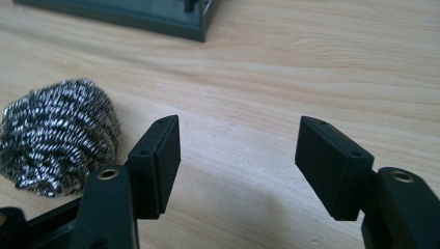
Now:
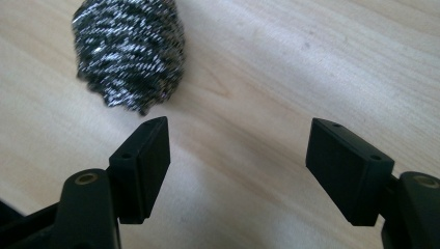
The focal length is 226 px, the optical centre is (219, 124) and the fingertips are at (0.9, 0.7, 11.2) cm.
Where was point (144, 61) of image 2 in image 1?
[66, 135]
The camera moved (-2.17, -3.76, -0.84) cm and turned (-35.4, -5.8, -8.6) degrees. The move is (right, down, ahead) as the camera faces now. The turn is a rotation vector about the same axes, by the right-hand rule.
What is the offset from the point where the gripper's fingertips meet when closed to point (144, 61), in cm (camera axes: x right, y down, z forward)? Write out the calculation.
Same point in image 1: (66, 135)
Lens distortion: small
Corrected for the turn = (66, 135) rotated by (35.4, 5.8, 8.6) degrees = (81, -43)
Disparity in y = -43 - 61 = -104 px
Pixels from centre = -43 - 124 = -167 px
Depth = (focal length · move down - pixels from centre · move ahead) / disparity = (226 · (-3.76) - (-167) · (-0.84)) / (-104) = (-849.76 - 140.28) / (-104) = -990.04 / (-104) = 9.5 cm
Right of the camera = (x - centre x) · depth / focal length = (144 - 219) · 9.5 / 226 = -3.2 cm
Down from the camera = (y - centre y) · depth / focal length = (61 - 124) · 9.5 / 226 = -2.6 cm
Offset = (right, down, depth) - fingertips = (-3.2, -2.6, 9.5) - (0.9, 0.7, 11.2) = (-4.1, -3.3, -1.7) cm
Between the fingers? no
